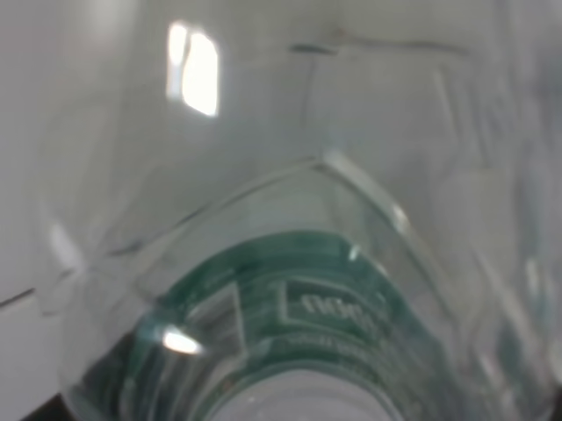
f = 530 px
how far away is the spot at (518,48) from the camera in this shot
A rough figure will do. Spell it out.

Three hundred sixty-three millimetres.

